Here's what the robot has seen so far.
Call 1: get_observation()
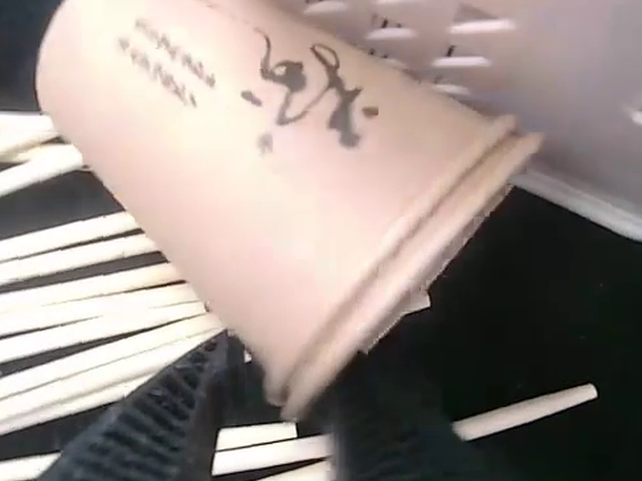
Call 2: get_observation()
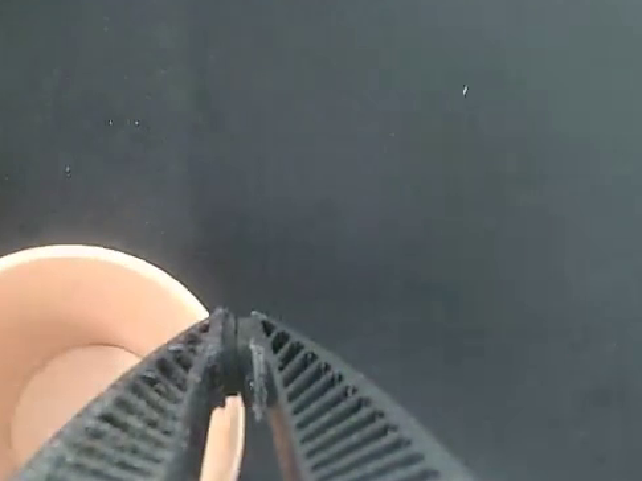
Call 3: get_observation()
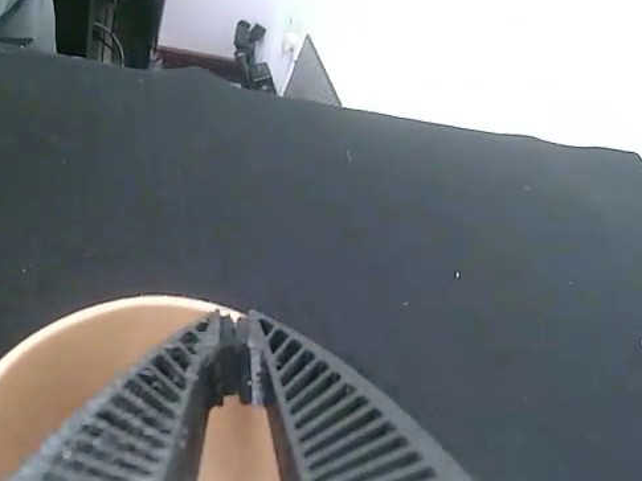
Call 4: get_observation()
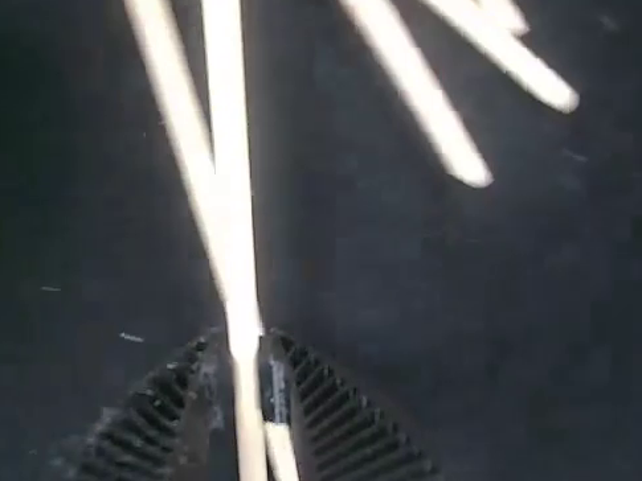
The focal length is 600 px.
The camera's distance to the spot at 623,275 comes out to 16.3 cm.
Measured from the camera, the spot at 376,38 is 13.5 cm away.
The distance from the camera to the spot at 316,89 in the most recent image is 13.5 cm.
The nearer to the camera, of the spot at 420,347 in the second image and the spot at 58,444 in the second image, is the spot at 58,444 in the second image.
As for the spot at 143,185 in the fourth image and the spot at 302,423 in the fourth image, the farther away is the spot at 143,185 in the fourth image.
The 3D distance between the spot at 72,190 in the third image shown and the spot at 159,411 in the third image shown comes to 22.4 cm.
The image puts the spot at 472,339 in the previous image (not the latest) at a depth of 30.7 cm.
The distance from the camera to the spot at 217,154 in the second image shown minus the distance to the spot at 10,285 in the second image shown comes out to 12.3 cm.
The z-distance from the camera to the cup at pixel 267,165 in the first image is 11.3 cm.
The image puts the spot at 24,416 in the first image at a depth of 15.8 cm.
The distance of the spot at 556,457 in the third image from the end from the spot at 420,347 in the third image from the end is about 7.9 cm.
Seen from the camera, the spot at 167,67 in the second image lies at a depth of 26.9 cm.
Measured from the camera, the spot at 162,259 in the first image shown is 16.4 cm away.
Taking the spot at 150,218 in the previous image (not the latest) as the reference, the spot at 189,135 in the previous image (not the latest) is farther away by 5.8 cm.
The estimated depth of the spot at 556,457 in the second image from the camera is 27.6 cm.
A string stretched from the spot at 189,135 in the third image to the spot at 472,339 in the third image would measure 19.7 cm.
